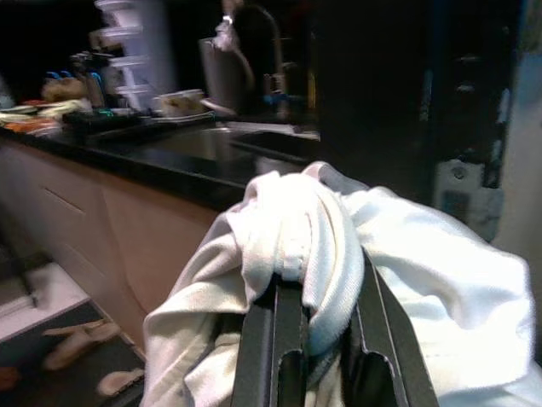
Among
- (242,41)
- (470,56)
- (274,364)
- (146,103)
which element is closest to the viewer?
(274,364)

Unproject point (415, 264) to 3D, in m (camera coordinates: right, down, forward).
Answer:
(0.041, 0.017, 0.098)

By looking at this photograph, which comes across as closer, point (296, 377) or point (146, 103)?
point (296, 377)

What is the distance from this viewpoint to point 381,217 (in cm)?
11.3

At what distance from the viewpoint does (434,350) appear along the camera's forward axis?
84 millimetres

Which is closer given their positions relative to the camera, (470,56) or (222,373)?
(222,373)

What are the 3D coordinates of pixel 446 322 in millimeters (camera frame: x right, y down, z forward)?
(46, 31, 90)

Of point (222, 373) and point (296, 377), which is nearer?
point (296, 377)

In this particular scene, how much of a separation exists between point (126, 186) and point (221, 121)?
1.360 feet

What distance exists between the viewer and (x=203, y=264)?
0.340ft

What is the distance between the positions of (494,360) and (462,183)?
192 millimetres

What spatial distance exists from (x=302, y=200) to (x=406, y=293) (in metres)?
0.04

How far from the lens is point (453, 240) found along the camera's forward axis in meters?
0.11

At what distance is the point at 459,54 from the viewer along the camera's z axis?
0.717 feet

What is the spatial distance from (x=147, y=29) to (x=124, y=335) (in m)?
0.94

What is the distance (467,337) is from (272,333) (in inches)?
2.08

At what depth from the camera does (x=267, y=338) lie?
0.221 ft

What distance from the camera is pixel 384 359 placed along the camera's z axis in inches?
2.53

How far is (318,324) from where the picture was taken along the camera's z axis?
0.229 feet

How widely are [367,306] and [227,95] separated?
3.296ft

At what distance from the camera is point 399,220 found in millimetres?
112

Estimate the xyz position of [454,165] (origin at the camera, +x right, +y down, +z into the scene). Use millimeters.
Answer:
(130, -27, 243)

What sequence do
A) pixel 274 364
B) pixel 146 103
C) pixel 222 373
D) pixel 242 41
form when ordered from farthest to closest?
pixel 146 103 > pixel 242 41 > pixel 222 373 > pixel 274 364
